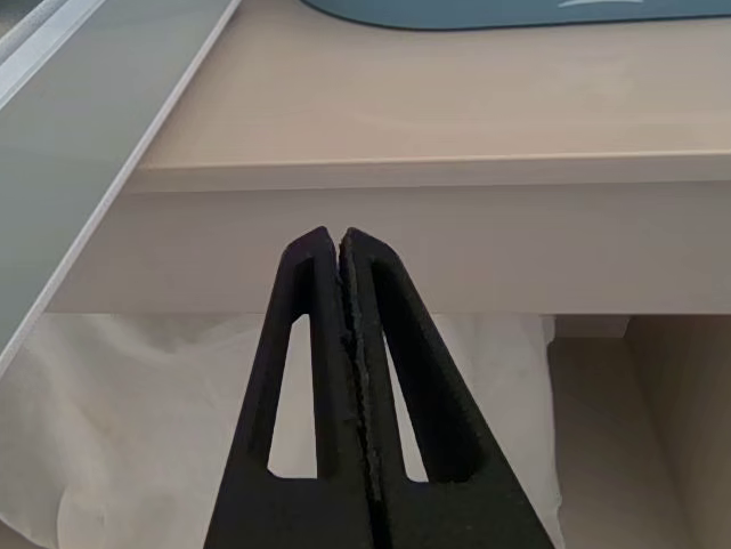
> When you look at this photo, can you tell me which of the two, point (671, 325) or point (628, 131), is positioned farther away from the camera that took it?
point (671, 325)
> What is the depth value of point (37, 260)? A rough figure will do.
212 mm
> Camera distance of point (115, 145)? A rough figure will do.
271 mm
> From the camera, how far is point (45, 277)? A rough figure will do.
216 mm
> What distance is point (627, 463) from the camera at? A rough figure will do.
775 mm
